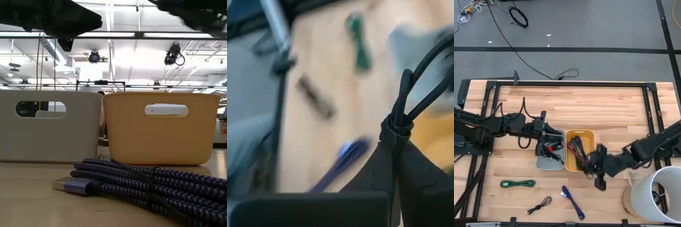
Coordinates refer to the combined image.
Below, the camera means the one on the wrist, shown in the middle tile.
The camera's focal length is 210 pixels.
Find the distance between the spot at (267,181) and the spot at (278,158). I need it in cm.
About 4 cm apart.
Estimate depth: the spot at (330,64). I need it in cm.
Looks like 42 cm.
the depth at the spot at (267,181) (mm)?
It's 328 mm away.
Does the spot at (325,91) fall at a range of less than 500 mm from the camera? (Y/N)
Y
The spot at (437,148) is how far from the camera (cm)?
About 25 cm from the camera.
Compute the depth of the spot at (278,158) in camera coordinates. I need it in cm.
That's 35 cm.
